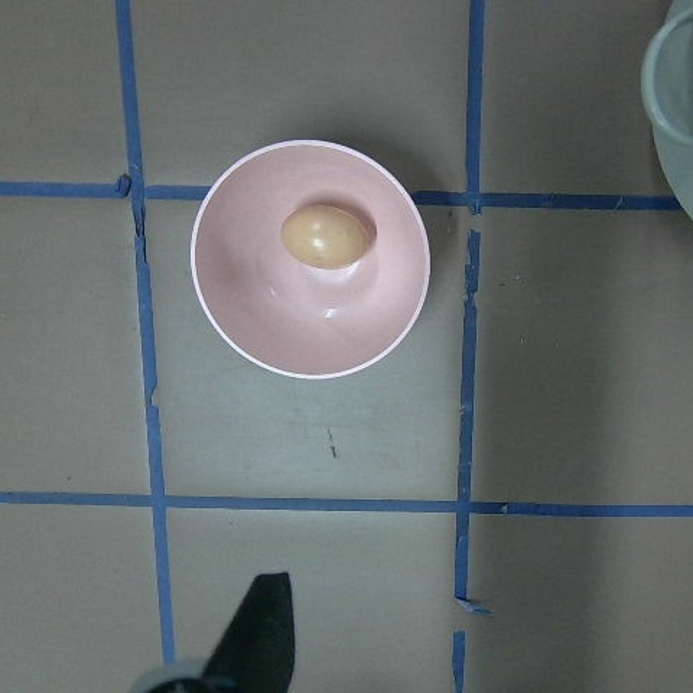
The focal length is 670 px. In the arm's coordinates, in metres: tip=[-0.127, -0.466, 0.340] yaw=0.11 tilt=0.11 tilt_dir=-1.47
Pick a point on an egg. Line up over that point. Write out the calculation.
Egg: pixel (324, 236)
Spot straight below the gripper: (457, 329)
Gap right in the image ≈ -0.090 m
Gap up in the image ≈ 0.070 m
Image right, in the arm's axes = (cos(yaw), sin(yaw)) = (cos(0.11), sin(0.11)) = (0.994, 0.110)
Image up, in the arm's axes = (-sin(yaw), cos(yaw)) = (-0.110, 0.994)
Move = gap right × image right + gap up × image up = -0.090 × (0.994, 0.110) + 0.070 × (-0.110, 0.994) = (-0.097, 0.060) m
Target = tip + move = (-0.127, -0.466) + (-0.097, 0.060) = (-0.224, -0.406) m
Distance to move = √((-0.097)² + 0.060²) = 0.114 m
Lined up already (within 0.02 m)? 0.114 ≥ 0.02, so no
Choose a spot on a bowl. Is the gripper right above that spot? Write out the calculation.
Bowl: pixel (256, 309)
Spot straight below the gripper: (457, 329)
Gap right in the image ≈ -0.141 m
Gap up in the image ≈ 0.020 m
Image right, in the arm's axes = (cos(yaw), sin(yaw)) = (cos(0.11), sin(0.11)) = (0.994, 0.110)
Image up, in the arm's axes = (-sin(yaw), cos(yaw)) = (-0.110, 0.994)
Move = gap right × image right + gap up × image up = -0.141 × (0.994, 0.110) + 0.020 × (-0.110, 0.994) = (-0.142, 0.004) m
Target = tip + move = (-0.127, -0.466) + (-0.142, 0.004) = (-0.269, -0.462) m
Distance to move = √((-0.142)² + 0.004²) = 0.142 m
Lined up (within 0.02 m)? 0.142 ≥ 0.02, so no
